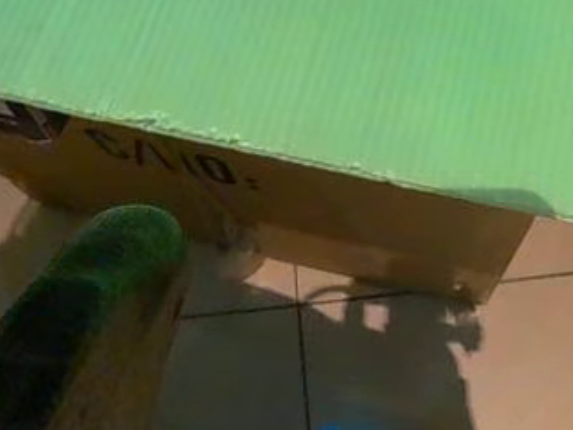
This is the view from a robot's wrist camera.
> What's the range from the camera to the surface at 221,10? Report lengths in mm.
199 millimetres
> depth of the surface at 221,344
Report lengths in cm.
68.7 centimetres
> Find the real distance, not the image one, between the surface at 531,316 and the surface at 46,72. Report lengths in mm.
532 millimetres
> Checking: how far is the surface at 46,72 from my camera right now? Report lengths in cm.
19.8 centimetres
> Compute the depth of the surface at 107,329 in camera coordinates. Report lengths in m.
0.074 metres
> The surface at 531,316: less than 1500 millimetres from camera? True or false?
true
